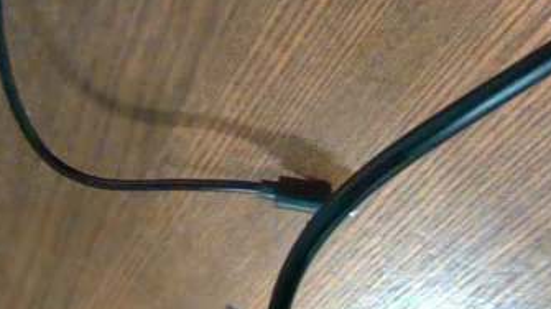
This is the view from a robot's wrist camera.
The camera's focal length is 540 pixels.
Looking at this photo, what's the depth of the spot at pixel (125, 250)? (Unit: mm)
197 millimetres.
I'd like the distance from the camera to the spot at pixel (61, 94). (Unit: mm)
177 millimetres.
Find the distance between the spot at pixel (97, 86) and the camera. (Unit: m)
0.171 metres.
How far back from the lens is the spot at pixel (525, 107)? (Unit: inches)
5.1 inches.
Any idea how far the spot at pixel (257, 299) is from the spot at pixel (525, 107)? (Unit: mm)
107 millimetres.
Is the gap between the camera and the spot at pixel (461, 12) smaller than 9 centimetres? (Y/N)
N.
